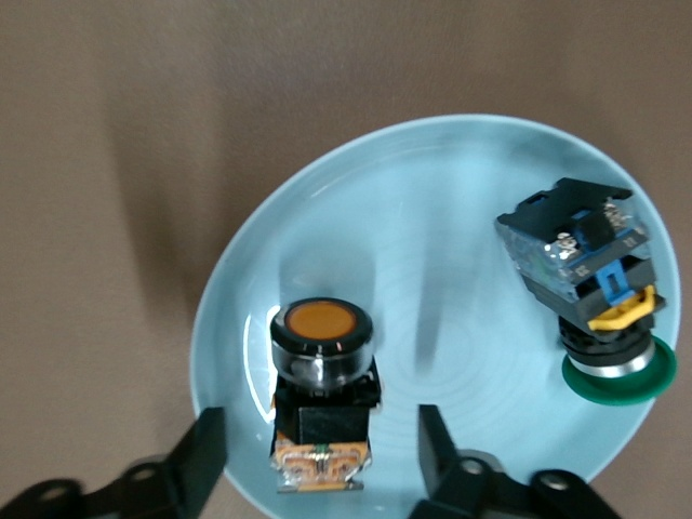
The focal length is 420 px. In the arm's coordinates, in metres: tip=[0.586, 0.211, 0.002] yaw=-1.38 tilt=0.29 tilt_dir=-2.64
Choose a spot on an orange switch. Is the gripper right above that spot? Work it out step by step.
Orange switch: at (321, 401)
Spot straight below the gripper: (323, 422)
Offset right in the image ~ -0.001 m
Offset up in the image ~ 0.027 m
Image right, in the arm's axes = (cos(yaw), sin(yaw)) = (cos(-1.38), sin(-1.38)) = (0.190, -0.982)
Image up, in the arm's axes = (-sin(yaw), cos(yaw)) = (0.982, 0.190)
Move = offset right * image right + offset up * image up = -0.001 * (0.190, -0.982) + 0.027 * (0.982, 0.190) = (0.026, 0.006) m
New position = tip + move = (0.586, 0.211) + (0.026, 0.006) = (0.612, 0.217) m
Length of the move = sqrt(0.026**2 + 0.006**2) = 0.027 m
Lined up (within 0.02 m)? 0.027 >= 0.02, so no
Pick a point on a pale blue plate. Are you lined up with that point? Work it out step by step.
Pale blue plate: at (433, 195)
Spot straight below the gripper: (323, 422)
Offset right in the image ~ 0.043 m
Offset up in the image ~ 0.085 m
Image right, in the arm's axes = (cos(yaw), sin(yaw)) = (cos(-1.38), sin(-1.38)) = (0.190, -0.982)
Image up, in the arm's axes = (-sin(yaw), cos(yaw)) = (0.982, 0.190)
Move = offset right * image right + offset up * image up = 0.043 * (0.190, -0.982) + 0.085 * (0.982, 0.190) = (0.092, -0.026) m
New position = tip + move = (0.586, 0.211) + (0.092, -0.026) = (0.678, 0.185) m
Length of the move = sqrt(0.092**2 + (-0.026)**2) = 0.096 m
Lined up (within 0.02 m)? 0.096 >= 0.02, so no
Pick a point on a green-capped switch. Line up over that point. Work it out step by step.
Green-capped switch: at (589, 285)
Spot straight below the gripper: (323, 422)
Offset right in the image ~ 0.087 m
Offset up in the image ~ 0.061 m
Image right, in the arm's axes = (cos(yaw), sin(yaw)) = (cos(-1.38), sin(-1.38)) = (0.190, -0.982)
Image up, in the arm's axes = (-sin(yaw), cos(yaw)) = (0.982, 0.190)
Move = offset right * image right + offset up * image up = 0.087 * (0.190, -0.982) + 0.061 * (0.982, 0.190) = (0.076, -0.074) m
New position = tip + move = (0.586, 0.211) + (0.076, -0.074) = (0.662, 0.137) m
Length of the move = sqrt(0.076**2 + (-0.074)**2) = 0.106 m
Already lined up (within 0.02 m)? 0.106 >= 0.02, so no
